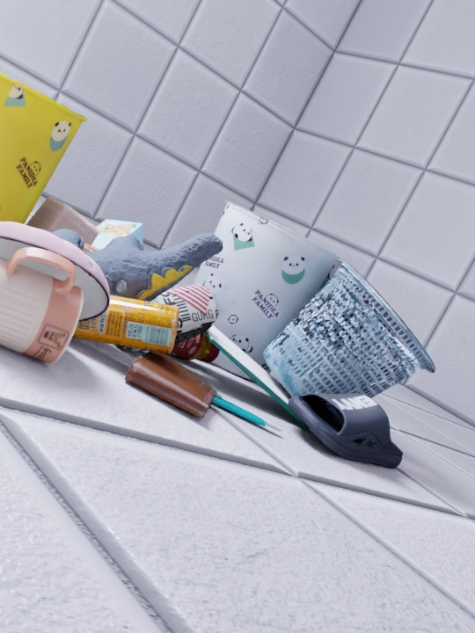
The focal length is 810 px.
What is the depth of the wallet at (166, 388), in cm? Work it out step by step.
Opposite edges: (133, 362), (211, 402)
Actual span ≈ 10.4 cm
Apparent span = sqrt((211 - 133)^2 + (402 - 362)^2) = 88 px
Distance from the camera = focal length * actual span / apparent span = 810 * 10.4 / 88 = 95.7 cm
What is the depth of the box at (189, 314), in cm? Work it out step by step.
Opposite edges: (150, 302), (217, 315)
Actual span ≈ 9.4 cm
Apparent span = sqrt((217 - 150)^2 + (315 - 302)^2) = 68 px
Distance from the camera = focal length * actual span / apparent span = 810 * 9.4 / 68 = 112.0 cm
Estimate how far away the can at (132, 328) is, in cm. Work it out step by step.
Opposite edges: (78, 322), (176, 337)
Actual span ≈ 11.7 cm
Apparent span = sqrt((176 - 78)^2 + (337 - 322)^2) = 99 px
Distance from the camera = focal length * actual span / apparent span = 810 * 11.7 / 99 = 95.7 cm
